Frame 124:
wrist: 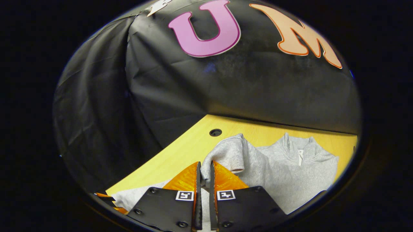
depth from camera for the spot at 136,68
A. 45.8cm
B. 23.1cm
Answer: A
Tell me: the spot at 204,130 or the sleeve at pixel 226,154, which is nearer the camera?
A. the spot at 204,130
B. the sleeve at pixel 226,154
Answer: B
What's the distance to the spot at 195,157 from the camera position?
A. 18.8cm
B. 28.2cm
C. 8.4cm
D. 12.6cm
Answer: B
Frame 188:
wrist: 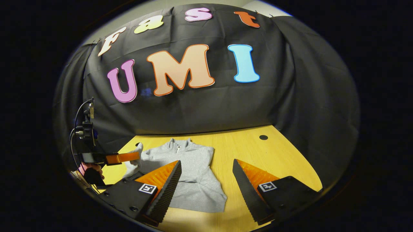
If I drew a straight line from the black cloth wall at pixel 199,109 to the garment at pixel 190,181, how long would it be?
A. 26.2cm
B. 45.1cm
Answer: B
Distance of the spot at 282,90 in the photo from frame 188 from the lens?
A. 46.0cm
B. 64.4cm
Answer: B
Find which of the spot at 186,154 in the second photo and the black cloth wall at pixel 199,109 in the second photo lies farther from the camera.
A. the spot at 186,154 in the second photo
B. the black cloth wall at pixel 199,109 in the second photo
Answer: B
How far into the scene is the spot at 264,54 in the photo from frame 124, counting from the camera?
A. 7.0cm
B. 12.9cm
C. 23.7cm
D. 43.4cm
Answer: C
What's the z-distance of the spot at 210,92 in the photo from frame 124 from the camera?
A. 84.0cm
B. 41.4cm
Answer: B
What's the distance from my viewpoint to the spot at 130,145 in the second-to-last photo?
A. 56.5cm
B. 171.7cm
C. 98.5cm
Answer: A
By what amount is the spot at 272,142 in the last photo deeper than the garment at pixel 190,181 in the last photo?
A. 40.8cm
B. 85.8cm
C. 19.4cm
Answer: C
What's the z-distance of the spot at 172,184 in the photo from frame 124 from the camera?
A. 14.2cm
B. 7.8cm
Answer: B
